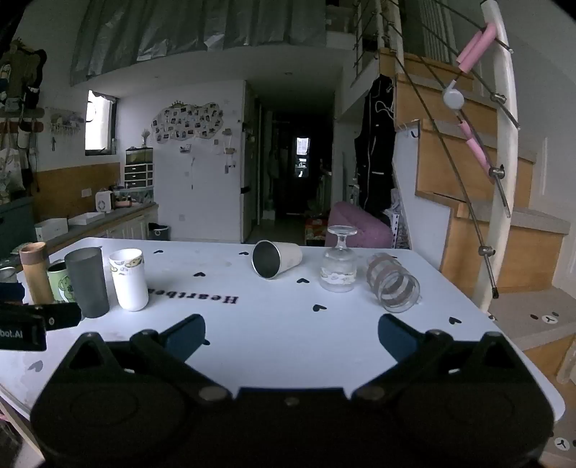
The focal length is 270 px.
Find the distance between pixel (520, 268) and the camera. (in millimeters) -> 601 millimeters.
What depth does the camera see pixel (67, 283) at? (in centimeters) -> 34.8 centimeters.
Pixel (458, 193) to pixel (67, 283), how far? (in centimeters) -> 105.6 centimeters.
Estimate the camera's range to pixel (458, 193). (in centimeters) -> 74.8 centimeters.
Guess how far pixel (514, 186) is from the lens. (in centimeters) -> 39.0 centimeters.
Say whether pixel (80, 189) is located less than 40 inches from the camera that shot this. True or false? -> False.
